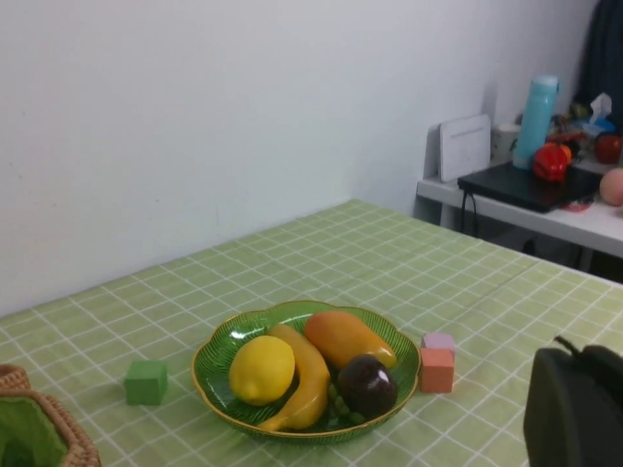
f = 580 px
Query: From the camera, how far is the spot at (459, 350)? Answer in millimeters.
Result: 742 mm
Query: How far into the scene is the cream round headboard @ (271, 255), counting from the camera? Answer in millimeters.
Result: I can't see the cream round headboard here.
